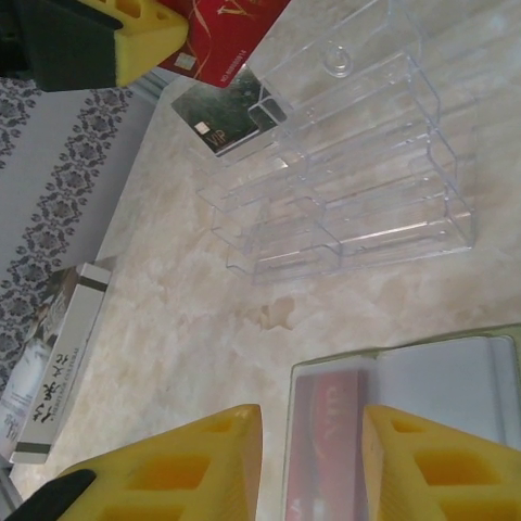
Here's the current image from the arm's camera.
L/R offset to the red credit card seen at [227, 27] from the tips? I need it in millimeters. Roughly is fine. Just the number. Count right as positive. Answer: -38
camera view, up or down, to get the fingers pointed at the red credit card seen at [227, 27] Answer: up
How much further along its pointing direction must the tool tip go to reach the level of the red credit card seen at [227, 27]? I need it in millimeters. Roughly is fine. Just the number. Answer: 155
